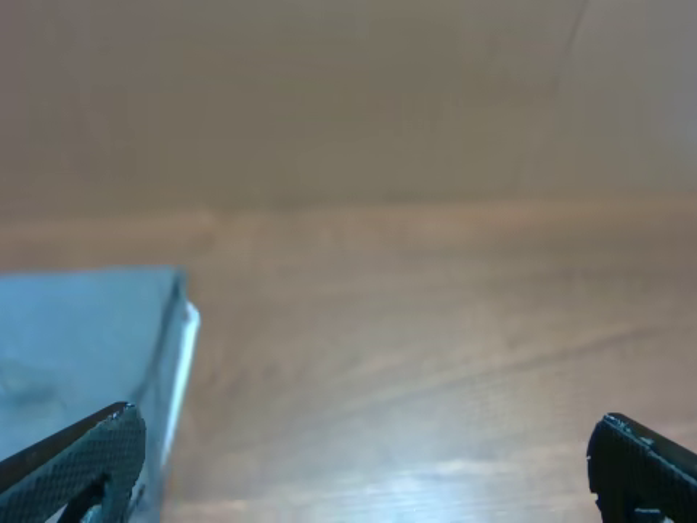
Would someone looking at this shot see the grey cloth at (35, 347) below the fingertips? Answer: No.
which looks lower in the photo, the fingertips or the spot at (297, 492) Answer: The spot at (297, 492).
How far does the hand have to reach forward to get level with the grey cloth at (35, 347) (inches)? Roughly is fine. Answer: Around 10in.
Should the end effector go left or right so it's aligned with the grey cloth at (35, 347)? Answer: Left.
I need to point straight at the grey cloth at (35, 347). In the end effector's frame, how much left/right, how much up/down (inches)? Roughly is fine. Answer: 11in left, then 6in down.
